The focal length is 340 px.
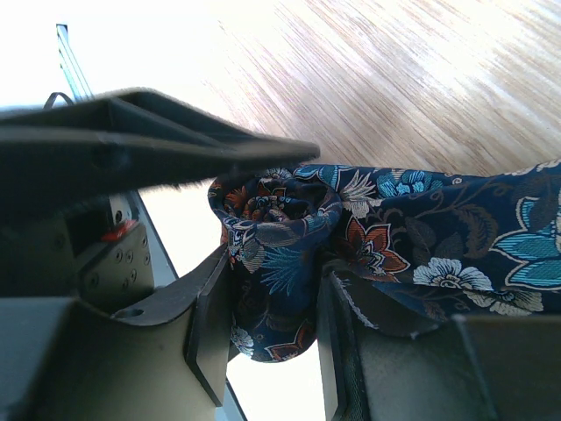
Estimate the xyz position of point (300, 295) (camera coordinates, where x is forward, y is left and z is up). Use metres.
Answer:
(0.121, -0.006, -0.030)

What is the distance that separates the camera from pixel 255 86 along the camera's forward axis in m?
0.18

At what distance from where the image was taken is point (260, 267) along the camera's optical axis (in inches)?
4.51

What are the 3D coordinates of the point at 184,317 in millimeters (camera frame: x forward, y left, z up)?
(69, 20, -22)

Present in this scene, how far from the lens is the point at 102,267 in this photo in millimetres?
131

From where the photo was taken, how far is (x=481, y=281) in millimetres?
96

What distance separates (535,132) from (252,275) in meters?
0.09

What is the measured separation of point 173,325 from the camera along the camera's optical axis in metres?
0.06

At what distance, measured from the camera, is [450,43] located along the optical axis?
0.10 meters

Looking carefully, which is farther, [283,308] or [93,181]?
[283,308]

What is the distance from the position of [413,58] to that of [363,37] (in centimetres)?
2.3

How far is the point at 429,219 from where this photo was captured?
0.11 meters

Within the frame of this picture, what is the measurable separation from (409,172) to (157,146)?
8.2 centimetres

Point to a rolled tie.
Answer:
(421, 228)

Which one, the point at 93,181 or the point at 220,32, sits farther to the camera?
the point at 220,32

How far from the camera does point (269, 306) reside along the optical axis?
0.12m

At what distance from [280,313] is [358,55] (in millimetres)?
98

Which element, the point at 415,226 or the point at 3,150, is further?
the point at 415,226
